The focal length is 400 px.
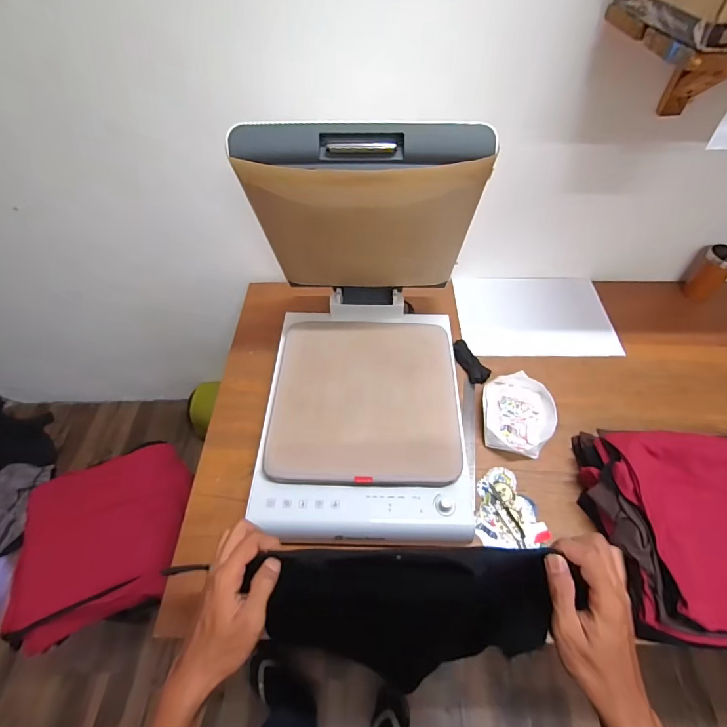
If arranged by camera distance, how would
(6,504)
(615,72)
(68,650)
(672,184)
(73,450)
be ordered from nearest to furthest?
(615,72) < (672,184) < (68,650) < (6,504) < (73,450)

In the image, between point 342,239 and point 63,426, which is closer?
point 342,239

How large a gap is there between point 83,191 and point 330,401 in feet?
4.98

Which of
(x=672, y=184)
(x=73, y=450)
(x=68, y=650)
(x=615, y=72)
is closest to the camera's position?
(x=615, y=72)

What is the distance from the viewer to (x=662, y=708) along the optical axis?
125.3cm

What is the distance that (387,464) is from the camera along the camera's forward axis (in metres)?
0.76

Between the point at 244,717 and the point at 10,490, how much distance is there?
126.7 cm

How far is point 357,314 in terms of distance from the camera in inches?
39.60

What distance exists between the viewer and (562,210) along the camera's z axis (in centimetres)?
124.8

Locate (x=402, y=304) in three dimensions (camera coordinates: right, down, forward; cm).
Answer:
(9.8, -14.7, 98.8)

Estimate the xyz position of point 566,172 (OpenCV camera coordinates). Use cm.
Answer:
(60.8, -57.2, 117.4)

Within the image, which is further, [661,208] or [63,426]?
[63,426]

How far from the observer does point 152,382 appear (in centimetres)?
198.9

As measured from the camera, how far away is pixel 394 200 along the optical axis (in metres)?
0.73

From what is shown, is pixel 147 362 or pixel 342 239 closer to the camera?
pixel 342 239

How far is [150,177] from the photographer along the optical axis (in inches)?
66.17

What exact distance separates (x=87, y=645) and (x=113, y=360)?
1.15m

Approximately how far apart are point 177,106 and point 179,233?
49.3 centimetres

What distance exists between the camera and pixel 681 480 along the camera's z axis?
2.393 ft

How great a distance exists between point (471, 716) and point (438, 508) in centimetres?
97.3

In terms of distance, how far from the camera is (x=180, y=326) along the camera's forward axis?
1.94 m

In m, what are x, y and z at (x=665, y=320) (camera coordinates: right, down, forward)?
(0.987, -0.142, 1.283)

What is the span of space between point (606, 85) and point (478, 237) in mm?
488
